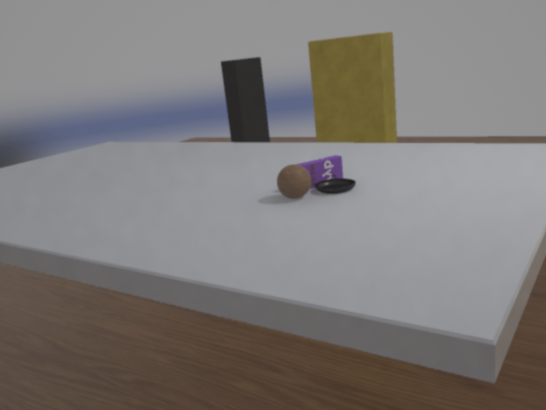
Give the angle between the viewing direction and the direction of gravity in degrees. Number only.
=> 74
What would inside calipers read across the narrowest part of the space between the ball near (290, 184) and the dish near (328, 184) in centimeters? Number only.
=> 1.1
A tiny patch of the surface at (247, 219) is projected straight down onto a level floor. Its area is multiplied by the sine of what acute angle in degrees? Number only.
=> 90
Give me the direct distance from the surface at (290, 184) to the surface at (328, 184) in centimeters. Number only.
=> 8.1
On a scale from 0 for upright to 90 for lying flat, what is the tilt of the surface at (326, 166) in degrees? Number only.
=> 0
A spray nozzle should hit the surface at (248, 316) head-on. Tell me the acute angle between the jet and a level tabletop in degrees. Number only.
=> 0
